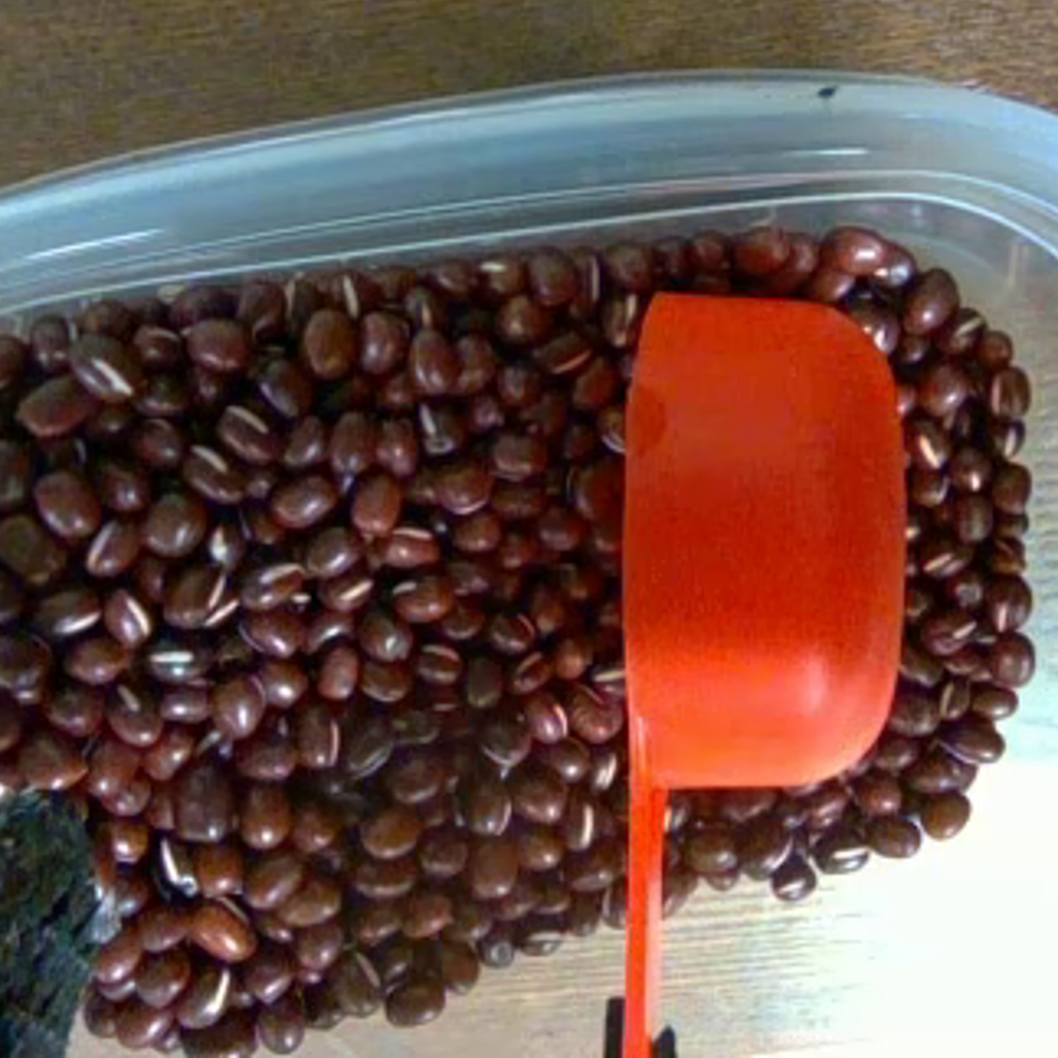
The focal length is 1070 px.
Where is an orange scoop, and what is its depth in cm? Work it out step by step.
Pixel: (761, 407)
Edge pixels: (627, 676), (892, 676)
Size in pixels = 892 - 627 = 265 px
Actual size ≈ 2.8 cm
Distance from the camera = focal length · actual size / size in pixels = 1070 · 2.8 / 265 = 11.3 cm
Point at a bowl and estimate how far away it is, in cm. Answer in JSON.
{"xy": [928, 961], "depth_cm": 19.7}
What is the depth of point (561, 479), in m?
0.128
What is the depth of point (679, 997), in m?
0.199
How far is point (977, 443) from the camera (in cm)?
13.4
